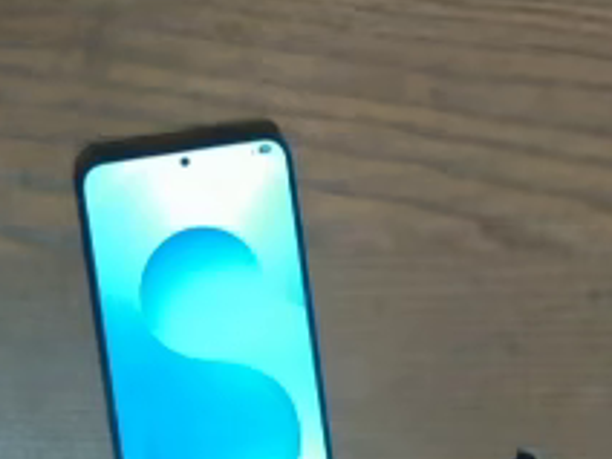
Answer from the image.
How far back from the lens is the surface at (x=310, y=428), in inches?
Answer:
13.3 inches
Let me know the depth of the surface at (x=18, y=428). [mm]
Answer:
308 millimetres
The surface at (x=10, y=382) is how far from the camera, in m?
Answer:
0.307 metres
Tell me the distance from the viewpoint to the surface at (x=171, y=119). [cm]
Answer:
32.4 centimetres
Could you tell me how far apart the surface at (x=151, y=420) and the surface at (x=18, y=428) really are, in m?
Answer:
0.045 metres
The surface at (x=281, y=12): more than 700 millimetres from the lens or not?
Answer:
No
